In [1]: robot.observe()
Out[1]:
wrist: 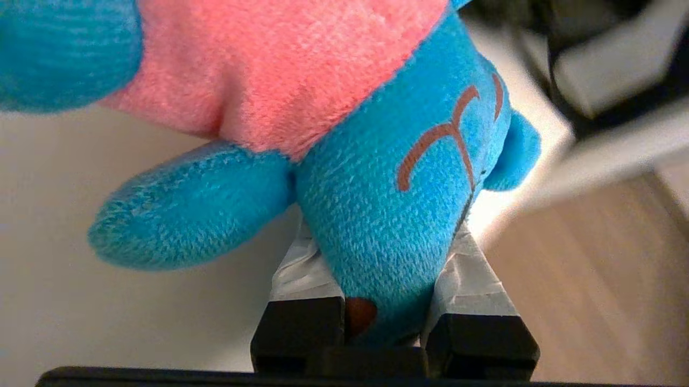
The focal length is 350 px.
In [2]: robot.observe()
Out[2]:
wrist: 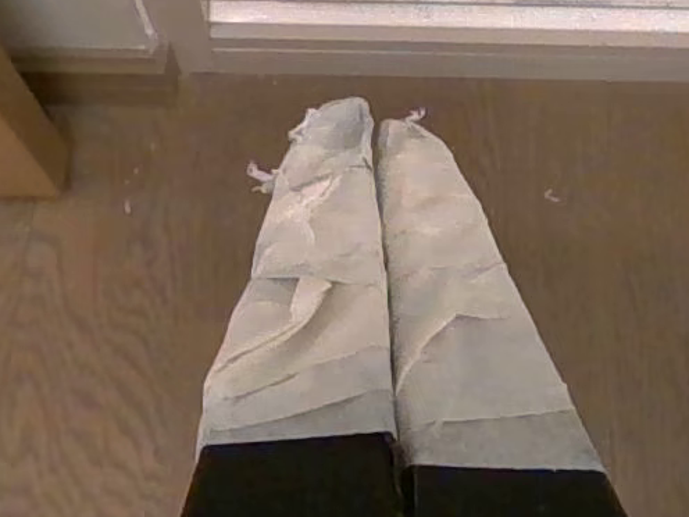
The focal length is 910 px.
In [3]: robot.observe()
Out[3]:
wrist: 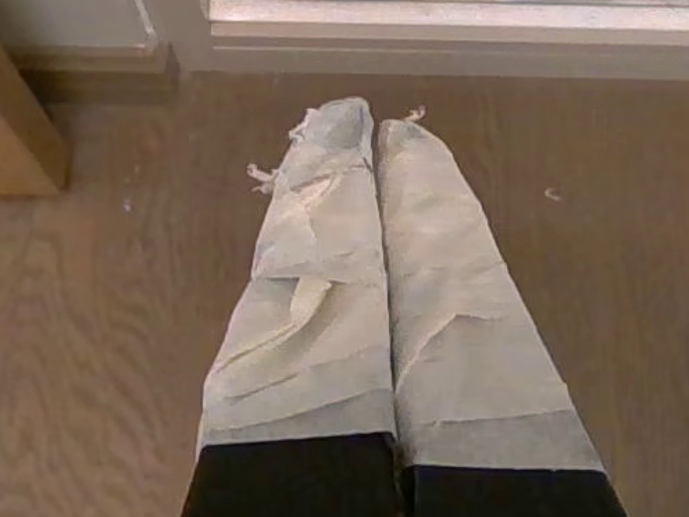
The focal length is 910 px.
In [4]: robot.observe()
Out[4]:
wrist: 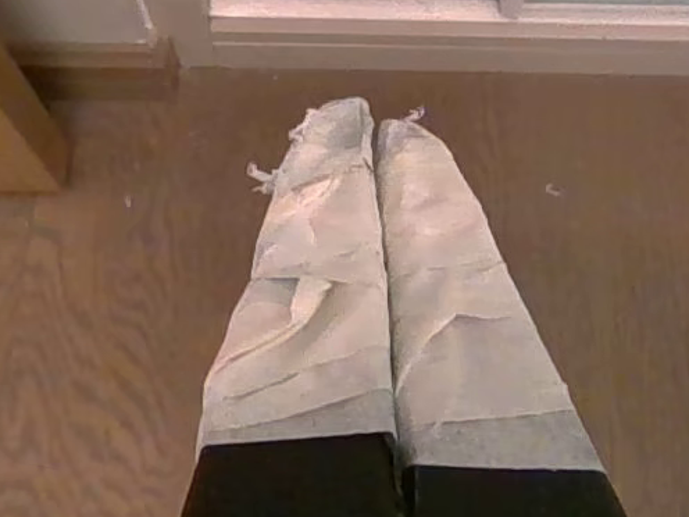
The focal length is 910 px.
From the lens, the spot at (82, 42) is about 0.733 m away.
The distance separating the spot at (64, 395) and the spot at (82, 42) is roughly 0.292 m.
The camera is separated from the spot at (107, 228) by 0.764 m.
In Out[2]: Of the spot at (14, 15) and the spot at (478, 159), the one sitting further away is the spot at (478, 159).
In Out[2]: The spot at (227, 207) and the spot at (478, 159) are 0.222 m apart.
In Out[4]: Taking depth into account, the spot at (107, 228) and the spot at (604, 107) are 0.451 m apart.
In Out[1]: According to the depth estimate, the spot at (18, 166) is 0.117 m from the camera.
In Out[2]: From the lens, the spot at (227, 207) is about 0.774 m away.
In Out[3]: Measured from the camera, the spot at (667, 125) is 0.805 m away.
